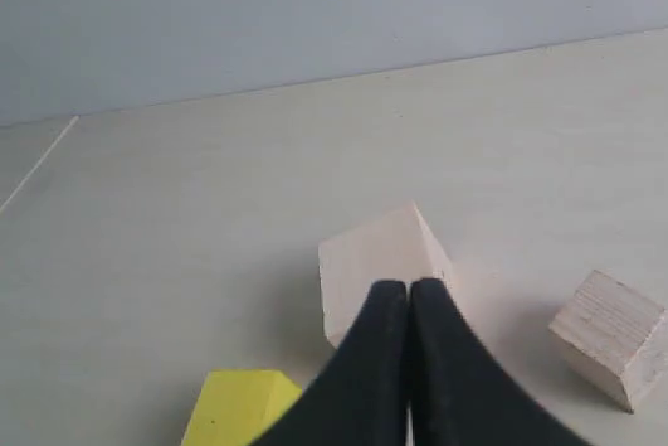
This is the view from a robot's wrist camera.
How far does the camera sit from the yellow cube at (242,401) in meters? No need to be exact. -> 0.42 m
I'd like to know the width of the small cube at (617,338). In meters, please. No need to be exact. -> 0.07 m
